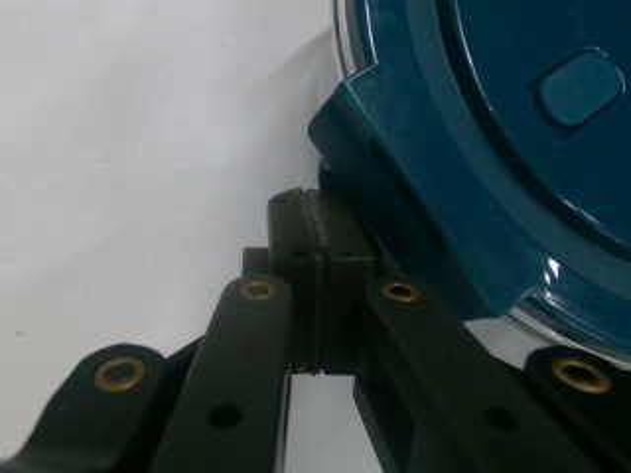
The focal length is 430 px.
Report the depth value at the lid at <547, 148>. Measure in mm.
about 88 mm
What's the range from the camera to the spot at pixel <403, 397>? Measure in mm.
about 64 mm
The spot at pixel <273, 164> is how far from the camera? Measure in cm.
about 14 cm
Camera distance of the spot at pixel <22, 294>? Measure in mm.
about 110 mm
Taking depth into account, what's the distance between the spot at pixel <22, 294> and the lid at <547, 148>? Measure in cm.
about 13 cm
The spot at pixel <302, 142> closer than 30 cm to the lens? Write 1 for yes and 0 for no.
1
